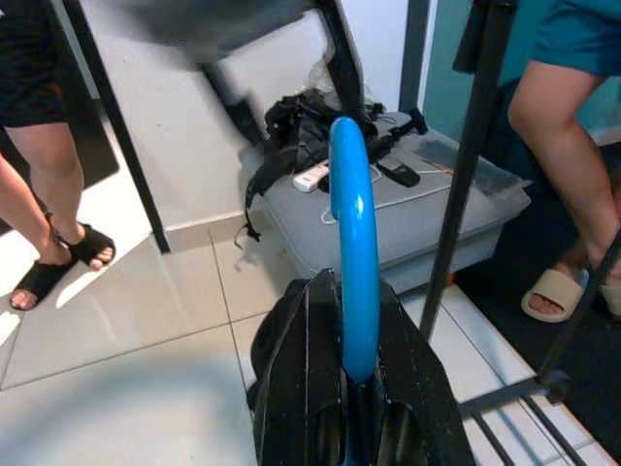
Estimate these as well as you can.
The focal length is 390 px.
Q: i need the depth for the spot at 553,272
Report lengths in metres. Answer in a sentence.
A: Looking through the camera, the spot at 553,272 is about 1.019 metres away.
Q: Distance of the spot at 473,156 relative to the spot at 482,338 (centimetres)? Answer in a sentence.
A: As the crow flies, the spot at 482,338 to the spot at 473,156 is 67.4 centimetres.
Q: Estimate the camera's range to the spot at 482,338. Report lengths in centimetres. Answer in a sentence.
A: Relative to the camera, the spot at 482,338 sits at a depth of 91.0 centimetres.
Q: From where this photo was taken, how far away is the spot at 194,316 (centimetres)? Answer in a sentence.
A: The camera sees the spot at 194,316 at a depth of 102.2 centimetres.
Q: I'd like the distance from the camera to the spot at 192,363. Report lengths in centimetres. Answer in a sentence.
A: From where the picture was taken, the spot at 192,363 is about 91.5 centimetres away.
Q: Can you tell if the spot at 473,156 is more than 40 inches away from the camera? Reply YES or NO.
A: NO
